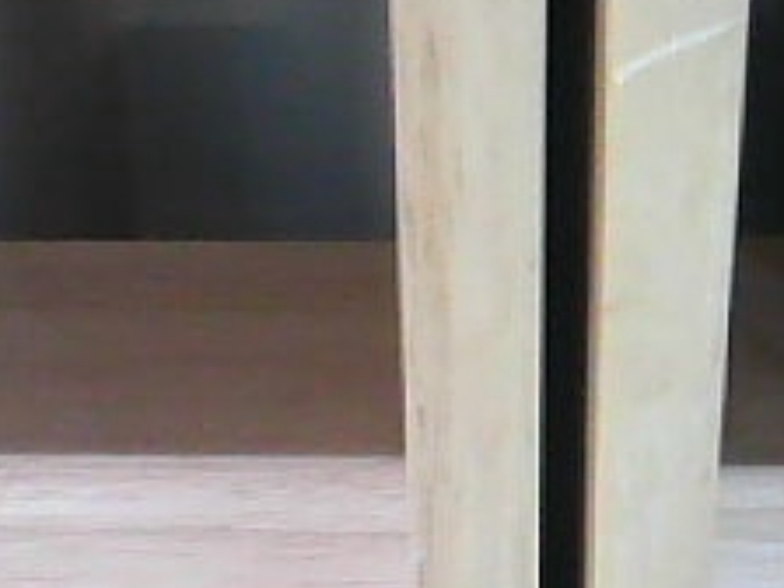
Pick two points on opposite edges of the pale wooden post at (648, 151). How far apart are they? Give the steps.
Real span ≈ 1.7 cm
Edges: (595, 148), (735, 158)
Span in pixels = √((735 − 595)² + (158 − 148)²) = 140 px
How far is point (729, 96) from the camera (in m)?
0.208
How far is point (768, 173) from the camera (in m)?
0.614
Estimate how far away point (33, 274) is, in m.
0.528
